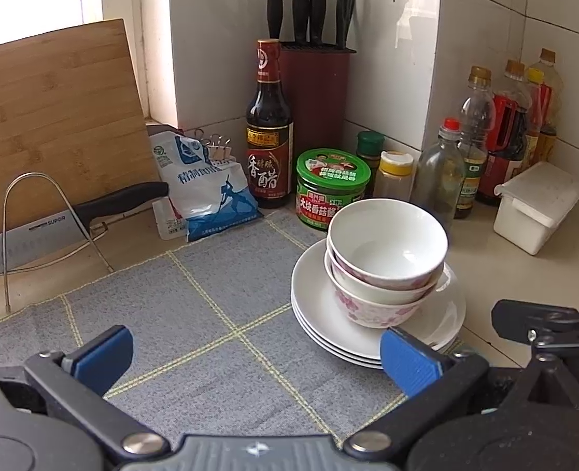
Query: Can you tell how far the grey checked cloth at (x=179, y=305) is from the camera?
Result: Looks like 16.1in.
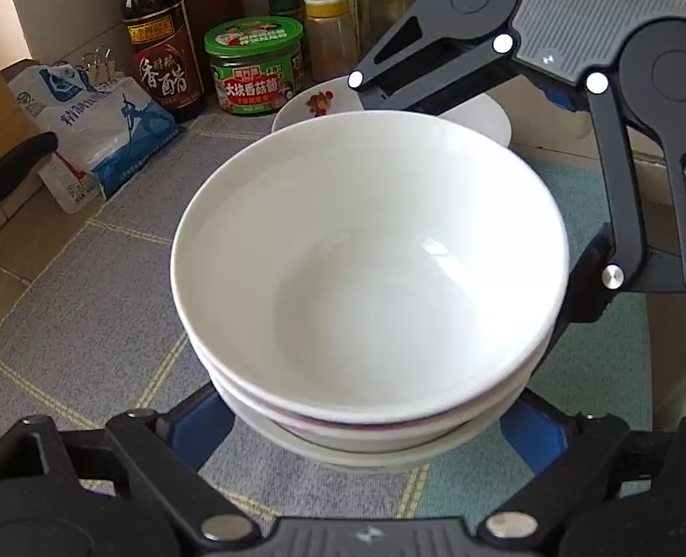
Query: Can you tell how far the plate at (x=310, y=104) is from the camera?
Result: Looks like 15.6in.
